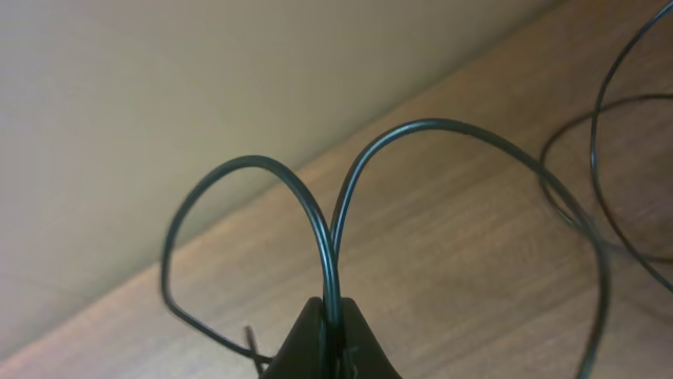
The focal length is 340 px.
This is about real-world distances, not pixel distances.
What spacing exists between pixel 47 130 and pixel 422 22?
351mm

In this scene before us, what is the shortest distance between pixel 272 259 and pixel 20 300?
28.2 cm

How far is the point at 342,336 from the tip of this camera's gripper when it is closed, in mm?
21

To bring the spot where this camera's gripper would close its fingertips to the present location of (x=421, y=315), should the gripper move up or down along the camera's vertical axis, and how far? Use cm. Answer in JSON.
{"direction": "down", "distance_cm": 7.3}

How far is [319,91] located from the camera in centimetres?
35.6

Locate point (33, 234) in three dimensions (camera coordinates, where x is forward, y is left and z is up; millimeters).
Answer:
(320, 285, -43)

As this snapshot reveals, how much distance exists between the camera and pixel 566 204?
29.8 cm

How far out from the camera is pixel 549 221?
29.6 centimetres

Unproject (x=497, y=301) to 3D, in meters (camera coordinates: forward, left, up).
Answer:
(0.277, -0.135, -0.093)

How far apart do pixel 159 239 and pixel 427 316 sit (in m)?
0.311

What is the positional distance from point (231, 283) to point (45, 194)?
186mm

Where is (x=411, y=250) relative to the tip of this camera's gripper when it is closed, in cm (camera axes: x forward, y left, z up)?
(22.5, -7.4, -2.3)

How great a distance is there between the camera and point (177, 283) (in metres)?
0.380

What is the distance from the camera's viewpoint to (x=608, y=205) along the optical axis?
0.287 m

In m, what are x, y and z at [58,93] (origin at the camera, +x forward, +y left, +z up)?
(0.248, 0.202, 0.070)

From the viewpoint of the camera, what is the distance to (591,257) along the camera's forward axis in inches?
10.74

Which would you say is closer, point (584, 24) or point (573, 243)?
point (573, 243)

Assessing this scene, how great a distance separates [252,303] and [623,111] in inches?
16.00

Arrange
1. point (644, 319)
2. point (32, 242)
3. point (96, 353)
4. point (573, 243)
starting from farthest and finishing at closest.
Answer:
point (96, 353), point (32, 242), point (573, 243), point (644, 319)

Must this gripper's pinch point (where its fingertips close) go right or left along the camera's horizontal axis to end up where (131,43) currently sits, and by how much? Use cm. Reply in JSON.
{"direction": "left", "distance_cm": 14.7}

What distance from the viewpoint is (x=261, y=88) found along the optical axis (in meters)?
0.324

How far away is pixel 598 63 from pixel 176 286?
517 mm

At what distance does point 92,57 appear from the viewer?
242 millimetres

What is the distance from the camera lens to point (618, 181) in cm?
29.4

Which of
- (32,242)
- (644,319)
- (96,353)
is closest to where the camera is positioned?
(644,319)

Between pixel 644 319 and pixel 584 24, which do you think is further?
pixel 584 24

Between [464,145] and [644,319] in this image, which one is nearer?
[644,319]
